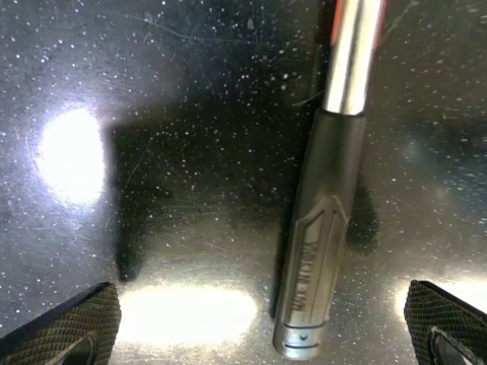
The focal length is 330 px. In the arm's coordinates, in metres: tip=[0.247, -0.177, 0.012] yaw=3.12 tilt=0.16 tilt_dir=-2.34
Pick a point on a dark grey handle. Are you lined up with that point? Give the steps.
Dark grey handle: pixel (316, 254)
Where the gripper would land: (261, 269)
Error right in the picture ≈ 0.015 m
Error up in the picture ≈ 0.010 m
Picture right, in the arm's axes = (cos(yaw), sin(yaw)) = (cos(3.12), sin(3.12)) = (-1.000, 0.022)
Picture up, in the arm's axes = (-sin(yaw), cos(yaw)) = (-0.022, -1.000)
Move = error right × picture right + error up × picture up = 0.015 × (-1.000, 0.022) + 0.010 × (-0.022, -1.000) = (-0.015, -0.010) m
New position = tip + move = (0.247, -0.177) + (-0.015, -0.010) = (0.232, -0.187) m
Distance to move = √((-0.015)² + (-0.010)²) = 0.018 m
Lined up (within 0.02 m)? 0.018 < 0.02, so yes
